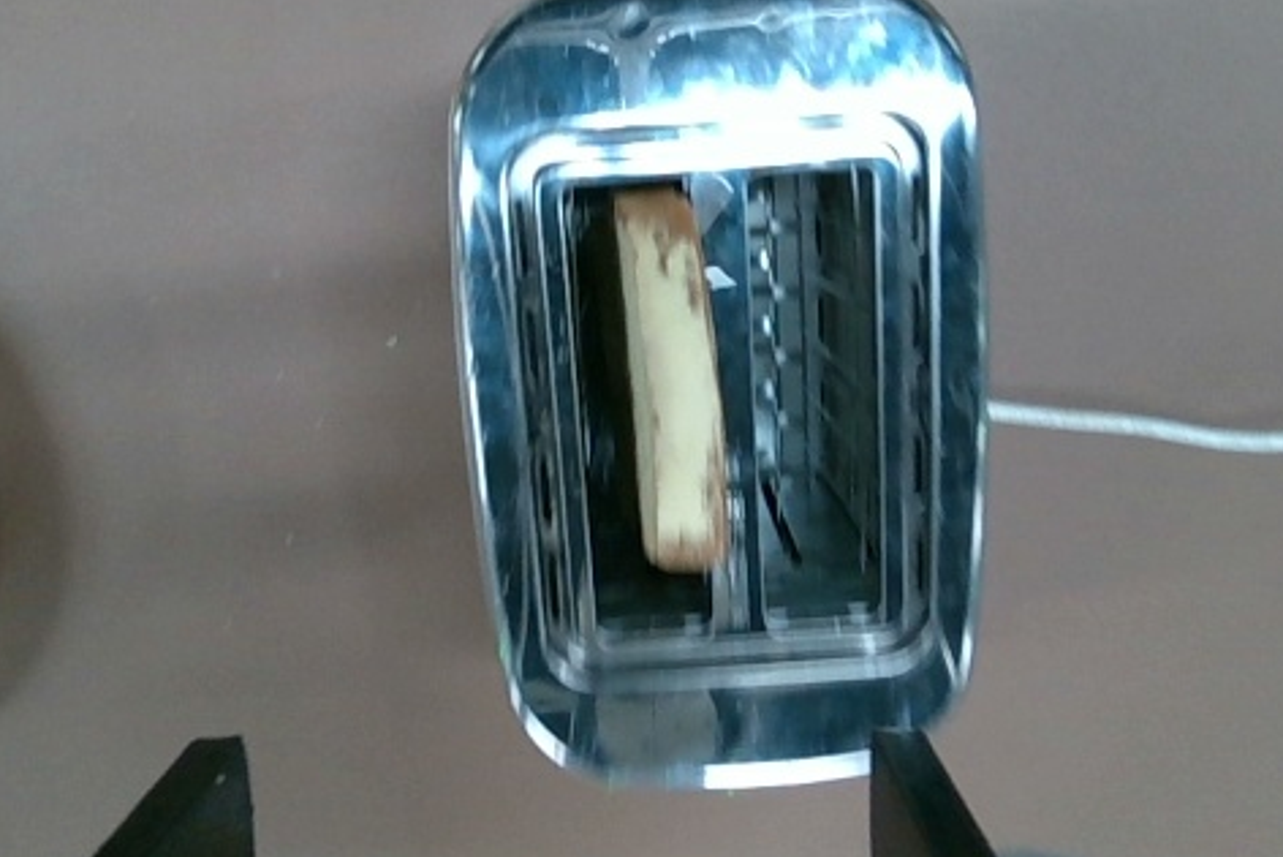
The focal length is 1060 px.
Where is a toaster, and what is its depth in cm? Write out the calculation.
Position in the image: (740, 703)
Edges: (462, 380), (983, 367)
Apparent size = sqrt((983 - 462)^2 + (380 - 367)^2) = 521 px
True size ≈ 15.3 cm
Distance from the camera = focal length * true size / apparent size = 1060 * 15.3 / 521 = 31.1 cm
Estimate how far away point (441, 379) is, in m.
0.490
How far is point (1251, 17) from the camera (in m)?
0.456
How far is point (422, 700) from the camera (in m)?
0.523
